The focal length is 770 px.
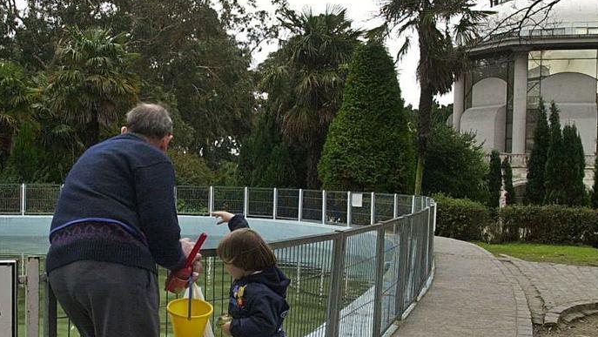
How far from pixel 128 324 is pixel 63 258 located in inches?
15.1

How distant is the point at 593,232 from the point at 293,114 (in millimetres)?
11531

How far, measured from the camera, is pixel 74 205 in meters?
3.10

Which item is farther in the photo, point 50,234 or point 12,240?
point 12,240

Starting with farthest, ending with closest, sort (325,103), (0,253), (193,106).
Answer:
(193,106) > (325,103) > (0,253)

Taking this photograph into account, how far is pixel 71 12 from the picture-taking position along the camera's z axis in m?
43.2

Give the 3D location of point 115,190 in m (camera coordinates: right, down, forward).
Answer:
(-0.75, 0.09, 3.11)

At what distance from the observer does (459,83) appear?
52.7m

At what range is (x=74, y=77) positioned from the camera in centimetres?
2922

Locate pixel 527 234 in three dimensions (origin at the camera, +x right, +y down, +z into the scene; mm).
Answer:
(7152, 2109, 25147)

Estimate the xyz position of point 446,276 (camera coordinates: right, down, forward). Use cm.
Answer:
(245, 182, 1323)

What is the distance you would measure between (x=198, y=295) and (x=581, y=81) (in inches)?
1901

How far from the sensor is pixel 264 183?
33.0 m

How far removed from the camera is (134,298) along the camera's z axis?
3.04 meters

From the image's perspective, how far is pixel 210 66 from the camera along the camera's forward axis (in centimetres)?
4538

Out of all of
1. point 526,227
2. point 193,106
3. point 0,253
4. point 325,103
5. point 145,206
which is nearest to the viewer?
point 145,206

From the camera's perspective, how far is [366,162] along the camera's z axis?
2713 centimetres

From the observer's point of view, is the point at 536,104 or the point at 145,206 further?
the point at 536,104

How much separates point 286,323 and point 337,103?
82.5 ft

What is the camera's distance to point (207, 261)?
163 inches

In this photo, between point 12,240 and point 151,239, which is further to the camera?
point 12,240

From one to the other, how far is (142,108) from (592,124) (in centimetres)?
4832

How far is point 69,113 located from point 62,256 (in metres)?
27.8
